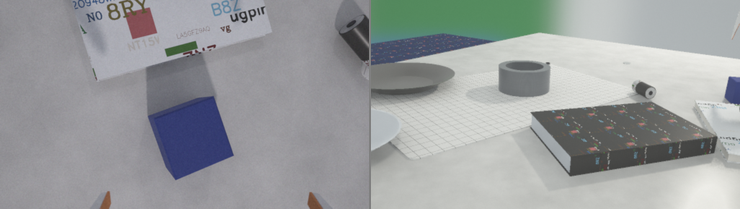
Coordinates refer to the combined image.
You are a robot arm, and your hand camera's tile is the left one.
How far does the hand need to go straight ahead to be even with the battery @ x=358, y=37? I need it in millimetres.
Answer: Roughly 153 millimetres.
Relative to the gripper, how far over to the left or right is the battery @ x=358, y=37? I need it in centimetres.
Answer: Right by 14.6 centimetres.
